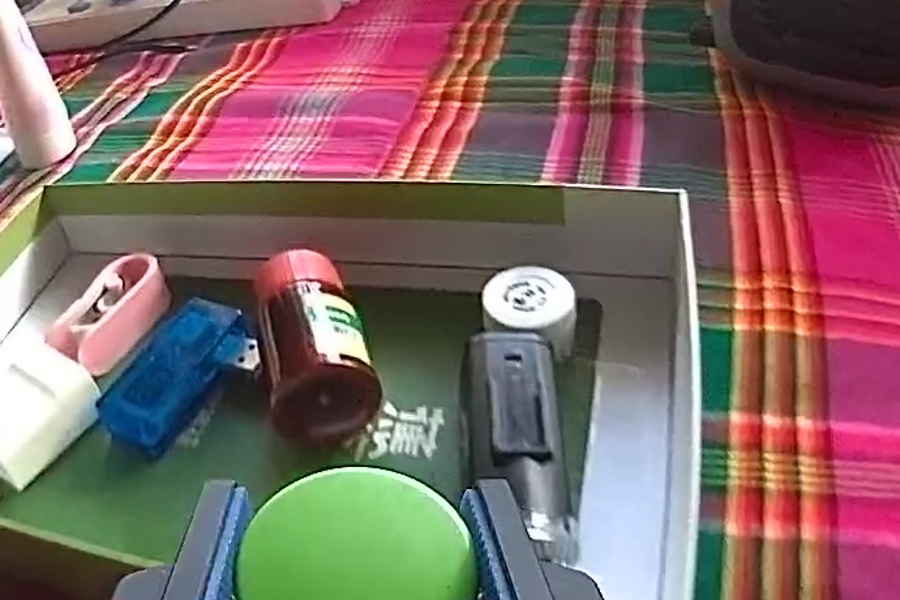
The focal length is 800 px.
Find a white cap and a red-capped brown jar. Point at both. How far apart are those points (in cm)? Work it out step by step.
White cap: pixel (530, 301), depth ≈ 22.5 cm
Red-capped brown jar: pixel (315, 341), depth ≈ 21.2 cm
Gap in the image plane ≈ 6.1 cm
Depth gap = 22.5 - 21.2 = 1.3 cm
Distance = sqrt(gap in the image plane^2 + depth gap^2) = sqrt(6.1^2 + 1.3^2) = 6.2 cm
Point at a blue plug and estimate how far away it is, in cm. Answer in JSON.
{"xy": [171, 373], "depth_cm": 23.7}
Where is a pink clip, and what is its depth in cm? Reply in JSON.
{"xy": [119, 315], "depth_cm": 26.2}
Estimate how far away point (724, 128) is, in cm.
31.4
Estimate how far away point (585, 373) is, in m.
0.226
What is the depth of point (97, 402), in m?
0.231
